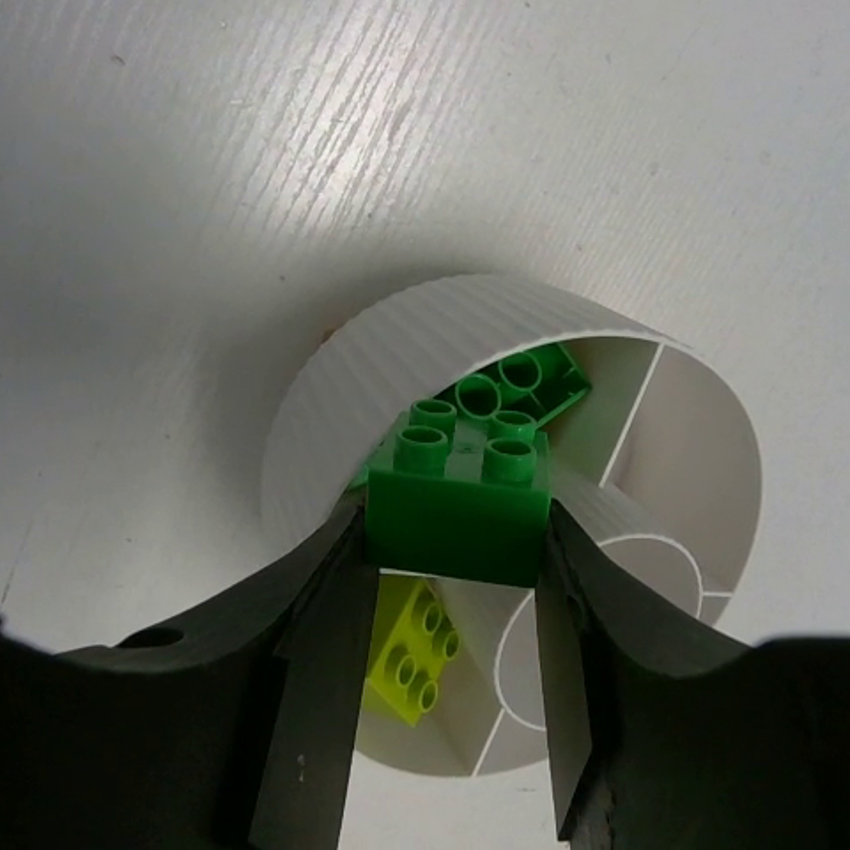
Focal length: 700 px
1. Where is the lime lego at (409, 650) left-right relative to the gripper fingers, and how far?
left 14 mm
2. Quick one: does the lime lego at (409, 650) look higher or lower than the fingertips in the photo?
lower
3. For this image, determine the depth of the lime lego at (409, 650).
188 mm
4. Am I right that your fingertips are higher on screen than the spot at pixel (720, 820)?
yes
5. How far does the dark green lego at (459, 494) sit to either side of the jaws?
right 2 mm
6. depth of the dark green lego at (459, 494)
120 mm
